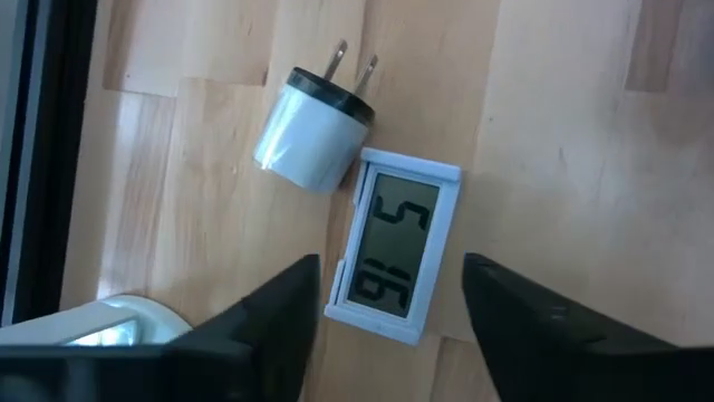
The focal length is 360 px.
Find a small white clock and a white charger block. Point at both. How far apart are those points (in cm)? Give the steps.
Small white clock: at (407, 184), depth ≈ 13.0 cm
White charger block: at (320, 117), depth ≈ 11.3 cm
Difference across the image ≈ 3.6 cm
Depth difference = 13.0 - 11.3 = 1.7 cm
Total distance = sqrt(difference across the image^2 + depth difference^2) = sqrt(3.6^2 + 1.7^2) = 4.0 cm
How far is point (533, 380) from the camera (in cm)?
7.1
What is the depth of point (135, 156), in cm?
16.7
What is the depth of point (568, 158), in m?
0.122
